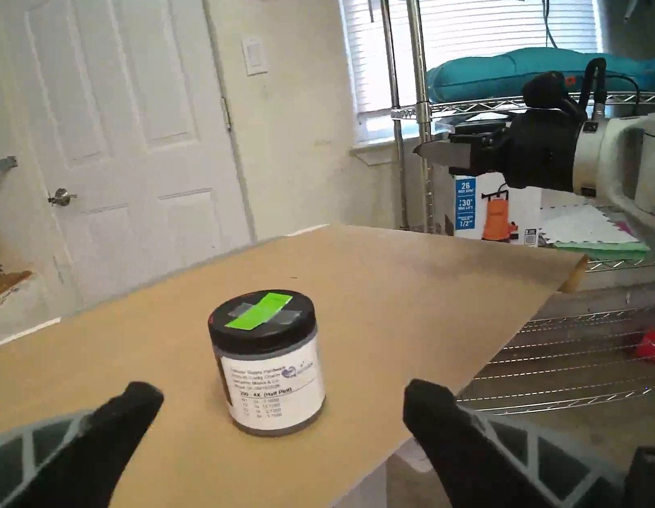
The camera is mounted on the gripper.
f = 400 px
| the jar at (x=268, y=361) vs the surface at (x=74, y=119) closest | the jar at (x=268, y=361) |
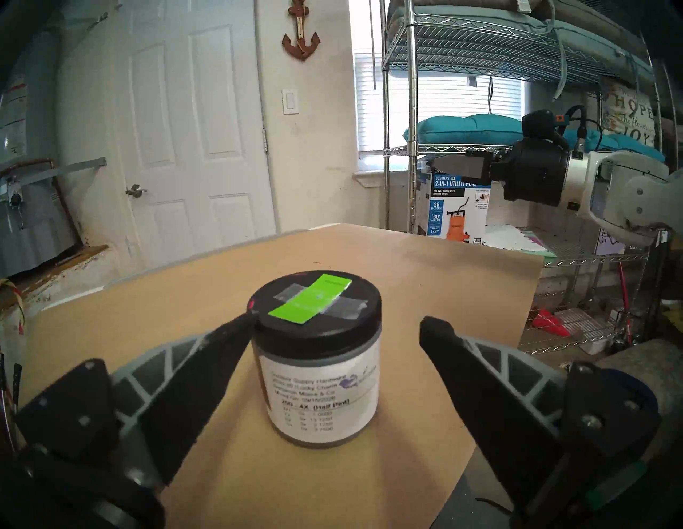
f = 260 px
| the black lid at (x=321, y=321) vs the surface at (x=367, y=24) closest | the black lid at (x=321, y=321) |
